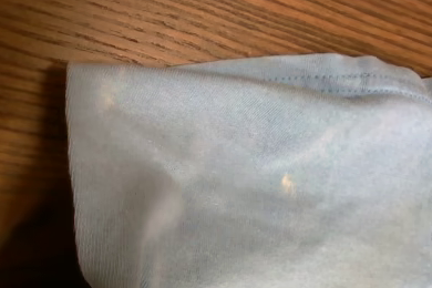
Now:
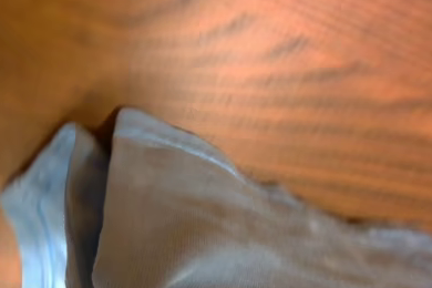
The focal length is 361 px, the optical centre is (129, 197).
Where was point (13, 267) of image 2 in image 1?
out of view
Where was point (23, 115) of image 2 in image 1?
out of view
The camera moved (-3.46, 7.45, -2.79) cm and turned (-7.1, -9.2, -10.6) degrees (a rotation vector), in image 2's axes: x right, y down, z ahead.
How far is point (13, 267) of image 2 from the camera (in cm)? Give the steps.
In image 1: out of view, so can't triangulate
Depth by eye ≈ 22.6 cm
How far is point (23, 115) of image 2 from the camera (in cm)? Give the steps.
In image 1: out of view, so can't triangulate
Depth by eye ≈ 18.9 cm
